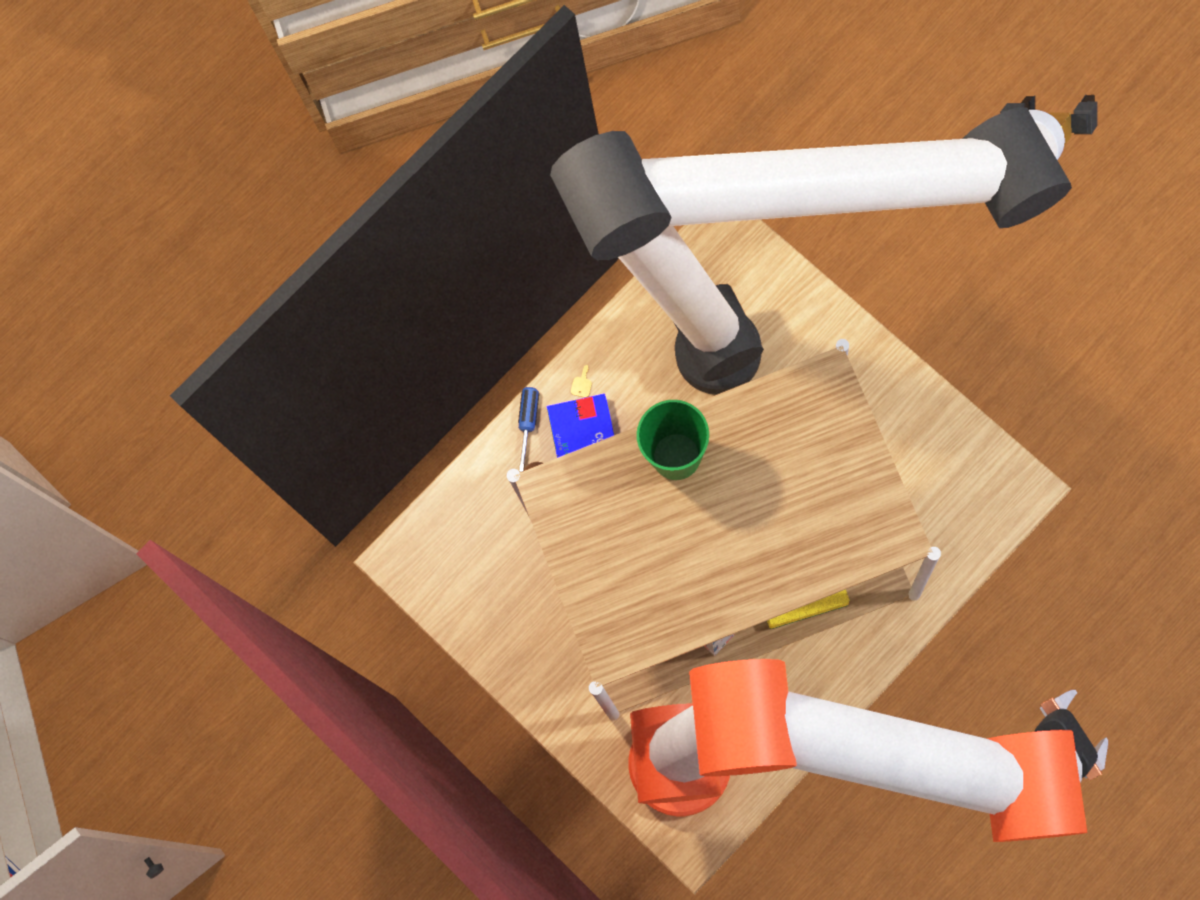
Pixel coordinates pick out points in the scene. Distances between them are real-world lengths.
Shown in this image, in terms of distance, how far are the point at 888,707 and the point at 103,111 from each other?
179.8cm

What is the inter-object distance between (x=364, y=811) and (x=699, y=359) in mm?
1245

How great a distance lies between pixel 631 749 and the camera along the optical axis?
2516 mm

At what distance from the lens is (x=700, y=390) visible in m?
2.64

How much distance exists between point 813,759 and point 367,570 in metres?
0.81

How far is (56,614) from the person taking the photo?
349.6 centimetres

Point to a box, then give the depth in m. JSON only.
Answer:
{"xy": [579, 423], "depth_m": 2.623}

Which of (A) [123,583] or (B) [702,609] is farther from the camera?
(A) [123,583]

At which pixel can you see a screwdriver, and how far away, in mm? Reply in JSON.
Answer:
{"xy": [527, 417], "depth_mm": 2636}

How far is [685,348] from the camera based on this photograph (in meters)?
2.63

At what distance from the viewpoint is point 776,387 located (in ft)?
7.68

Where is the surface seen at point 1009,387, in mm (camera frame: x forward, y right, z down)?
(3487, 710, -108)

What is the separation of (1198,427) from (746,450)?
1410 millimetres

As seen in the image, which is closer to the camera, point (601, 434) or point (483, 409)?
point (601, 434)

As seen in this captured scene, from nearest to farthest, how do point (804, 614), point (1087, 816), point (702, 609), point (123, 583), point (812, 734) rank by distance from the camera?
point (812, 734)
point (702, 609)
point (804, 614)
point (1087, 816)
point (123, 583)

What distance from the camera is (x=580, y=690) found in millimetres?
2570

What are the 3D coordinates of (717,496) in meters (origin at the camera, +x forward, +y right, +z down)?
(2.316, 0.135, 0.054)

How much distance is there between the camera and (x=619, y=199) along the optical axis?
191.4 cm

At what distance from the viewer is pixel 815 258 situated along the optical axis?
3.57m
